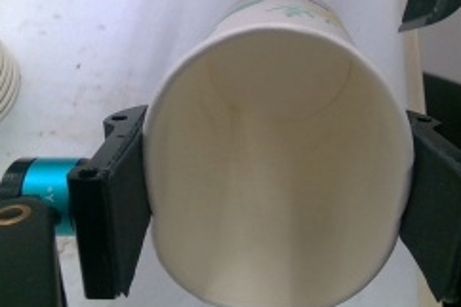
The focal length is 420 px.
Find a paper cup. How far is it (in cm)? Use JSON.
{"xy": [279, 143], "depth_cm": 13.8}
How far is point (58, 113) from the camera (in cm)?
23.9
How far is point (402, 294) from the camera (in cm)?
19.6
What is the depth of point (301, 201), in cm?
11.5
